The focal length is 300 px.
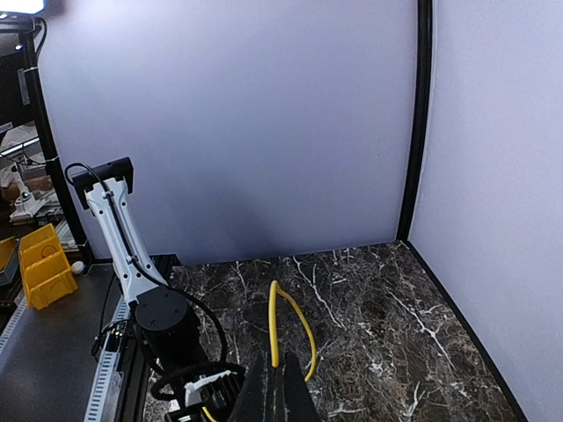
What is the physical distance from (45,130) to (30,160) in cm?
25.2

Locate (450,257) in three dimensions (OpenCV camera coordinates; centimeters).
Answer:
(45.7, 11.7, 68.0)

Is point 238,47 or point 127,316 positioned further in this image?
point 127,316

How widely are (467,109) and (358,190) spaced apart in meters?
0.385

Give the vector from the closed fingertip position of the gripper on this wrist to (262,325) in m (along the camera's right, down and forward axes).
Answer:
(-0.024, 0.202, 0.546)

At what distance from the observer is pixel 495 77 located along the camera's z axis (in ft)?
1.445

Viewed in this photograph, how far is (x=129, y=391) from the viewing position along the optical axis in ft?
1.576

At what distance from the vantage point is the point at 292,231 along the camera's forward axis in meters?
0.886

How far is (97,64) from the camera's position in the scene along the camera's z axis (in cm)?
58.5

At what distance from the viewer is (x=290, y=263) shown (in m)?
0.826

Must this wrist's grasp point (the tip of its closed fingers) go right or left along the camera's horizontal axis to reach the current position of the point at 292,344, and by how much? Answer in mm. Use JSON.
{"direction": "right", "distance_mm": 40}

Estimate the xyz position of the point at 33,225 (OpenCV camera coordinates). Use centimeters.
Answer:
(-111.7, 6.4, 110.1)

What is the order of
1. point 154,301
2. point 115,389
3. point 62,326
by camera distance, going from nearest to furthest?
point 154,301 → point 115,389 → point 62,326

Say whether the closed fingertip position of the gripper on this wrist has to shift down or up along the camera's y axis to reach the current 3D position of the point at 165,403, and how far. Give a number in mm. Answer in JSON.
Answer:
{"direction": "down", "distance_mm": 311}

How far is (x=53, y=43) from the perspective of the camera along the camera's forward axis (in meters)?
0.532

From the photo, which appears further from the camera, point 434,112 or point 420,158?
point 420,158

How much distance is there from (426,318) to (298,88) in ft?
2.050

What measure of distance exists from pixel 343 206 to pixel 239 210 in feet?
0.982

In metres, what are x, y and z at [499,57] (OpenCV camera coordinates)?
(0.436, -0.298, 0.416)

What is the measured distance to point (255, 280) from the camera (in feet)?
2.534

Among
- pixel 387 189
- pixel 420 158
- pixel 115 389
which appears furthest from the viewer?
pixel 387 189

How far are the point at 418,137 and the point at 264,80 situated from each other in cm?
44.5

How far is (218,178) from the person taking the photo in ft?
2.551

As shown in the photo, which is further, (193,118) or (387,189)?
(387,189)

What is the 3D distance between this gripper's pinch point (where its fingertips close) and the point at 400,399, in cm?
52.2

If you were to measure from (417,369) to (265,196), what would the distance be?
572 mm

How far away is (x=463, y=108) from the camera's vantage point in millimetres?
566
